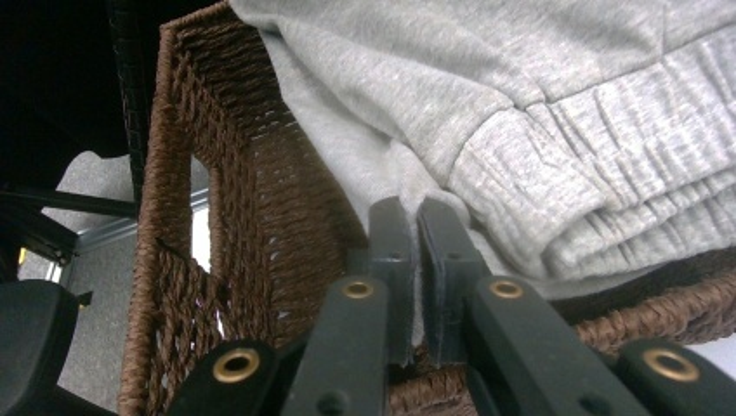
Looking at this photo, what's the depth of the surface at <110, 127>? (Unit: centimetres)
Roughly 109.8 cm from the viewpoint.
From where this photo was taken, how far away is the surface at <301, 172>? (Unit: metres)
It's roughly 0.306 m from the lens.
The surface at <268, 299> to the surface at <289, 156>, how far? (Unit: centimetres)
About 13.1 cm apart.
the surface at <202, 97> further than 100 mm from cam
Yes
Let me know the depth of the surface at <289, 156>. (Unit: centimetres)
Looks like 31.9 cm.
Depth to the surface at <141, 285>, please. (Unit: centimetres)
About 13.1 cm from the camera.
